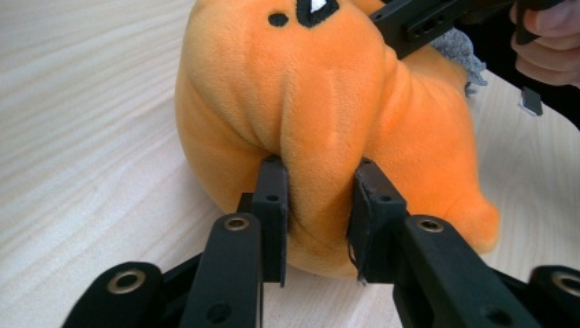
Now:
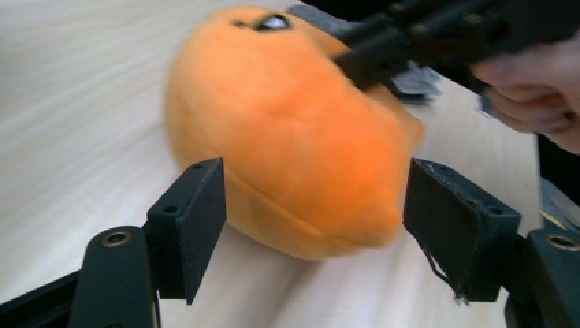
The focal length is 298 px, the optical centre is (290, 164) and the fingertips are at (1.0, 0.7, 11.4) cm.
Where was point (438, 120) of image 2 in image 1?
[480, 114]
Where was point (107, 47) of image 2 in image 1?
[120, 4]
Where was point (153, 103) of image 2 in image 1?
[170, 70]
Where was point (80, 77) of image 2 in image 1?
[88, 33]
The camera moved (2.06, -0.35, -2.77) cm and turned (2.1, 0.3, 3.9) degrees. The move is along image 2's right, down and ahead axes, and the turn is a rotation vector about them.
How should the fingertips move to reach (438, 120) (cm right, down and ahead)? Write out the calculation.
Same point in image 1: (480, 114)
Lens distortion: small
Corrected for the turn = (480, 114) rotated by (-2.1, -0.3, -3.9) degrees = (473, 113)
Disparity in x = 473 - 438 = 35 px
Pixels from centre = 473 - 290 = 183 px
Depth = (focal length * move right - pixels from centre * move ahead) / disparity = (298 * 2.06 - 183 * (-2.77)) / 35 = (613.88 - (-506.91)) / 35 = 1120.79 / 35 = 32.0 cm
Right of the camera ≈ 16.1 cm
Down from the camera ≈ -4.7 cm
Offset = (right, down, depth) - fingertips = (16.1, -4.7, 32.0) - (1.0, 0.7, 11.4) = (15.1, -5.4, 20.6) cm
Between the fingers? no
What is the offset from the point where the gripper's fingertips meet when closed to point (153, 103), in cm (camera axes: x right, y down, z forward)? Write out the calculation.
Same point in image 1: (170, 70)
Lens distortion: small
Corrected for the turn = (170, 70) rotated by (-2.1, -0.3, -3.9) degrees = (164, 90)
Disparity in y = 90 - 103 = -13 px
Pixels from centre = 90 - 164 = -74 px
Depth = (focal length * move down - pixels from centre * move ahead) / disparity = (298 * (-0.35) - (-74) * (-2.77)) / (-13) = (-104.3 - 204.98) / (-13) = -309.28 / (-13) = 23.8 cm
Right of the camera = (x - centre x) * depth / focal length = (153 - 290) * 23.8 / 298 = -10.9 cm
Down from the camera = (y - centre y) * depth / focal length = (103 - 164) * 23.8 / 298 = -4.9 cm
Offset = (right, down, depth) - fingertips = (-10.9, -4.9, 23.8) - (1.0, 0.7, 11.4) = (-11.9, -5.6, 12.4) cm
Between the fingers? no
